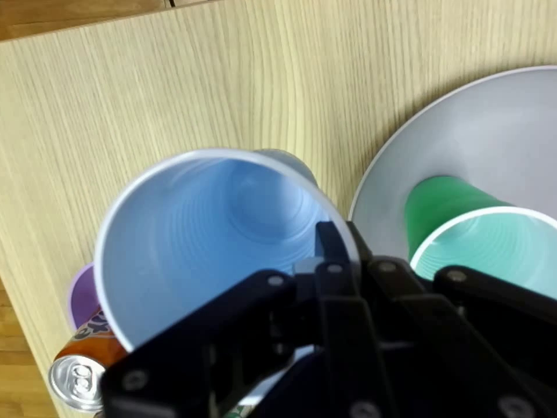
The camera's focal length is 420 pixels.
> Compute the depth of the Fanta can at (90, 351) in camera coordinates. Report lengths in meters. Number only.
0.308
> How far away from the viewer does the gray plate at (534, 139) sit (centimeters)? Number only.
32.8
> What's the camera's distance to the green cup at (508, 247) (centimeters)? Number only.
30.4
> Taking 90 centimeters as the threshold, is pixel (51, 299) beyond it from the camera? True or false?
false
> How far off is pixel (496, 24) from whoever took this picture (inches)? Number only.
12.0
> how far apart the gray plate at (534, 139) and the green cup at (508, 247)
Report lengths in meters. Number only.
0.089
